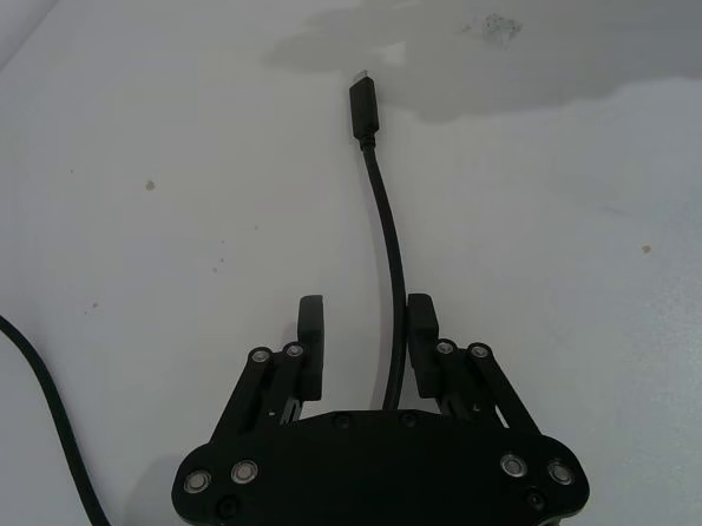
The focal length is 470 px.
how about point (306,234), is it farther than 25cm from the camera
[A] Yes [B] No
B
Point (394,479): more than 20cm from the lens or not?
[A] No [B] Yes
A
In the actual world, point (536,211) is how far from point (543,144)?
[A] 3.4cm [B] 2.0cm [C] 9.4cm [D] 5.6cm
A
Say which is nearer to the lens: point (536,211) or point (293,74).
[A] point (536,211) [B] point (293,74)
A
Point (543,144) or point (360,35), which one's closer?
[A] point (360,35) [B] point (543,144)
B
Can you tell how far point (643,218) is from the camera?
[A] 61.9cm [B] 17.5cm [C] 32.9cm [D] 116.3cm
B
